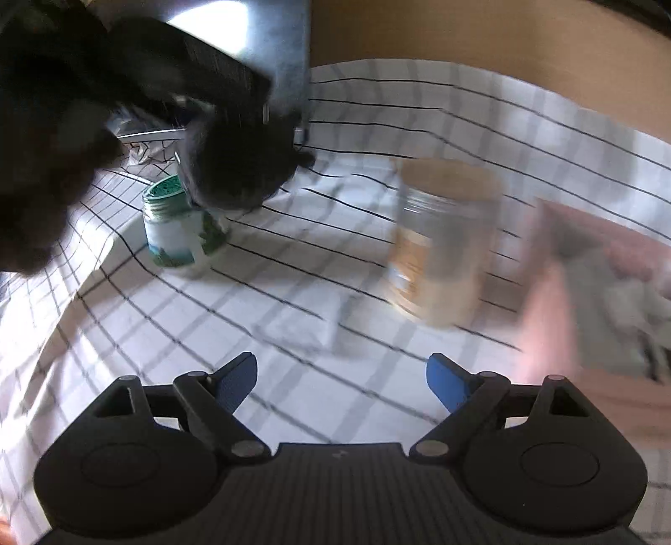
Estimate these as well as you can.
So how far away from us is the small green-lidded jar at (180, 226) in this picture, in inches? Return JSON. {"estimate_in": 9}
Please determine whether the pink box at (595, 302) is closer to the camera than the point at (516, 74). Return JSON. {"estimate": true}
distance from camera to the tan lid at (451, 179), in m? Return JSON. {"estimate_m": 0.18}
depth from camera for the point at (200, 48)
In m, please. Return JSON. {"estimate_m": 0.09}
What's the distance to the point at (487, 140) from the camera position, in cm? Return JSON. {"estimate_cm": 29}
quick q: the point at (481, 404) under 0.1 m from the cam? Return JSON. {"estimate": true}
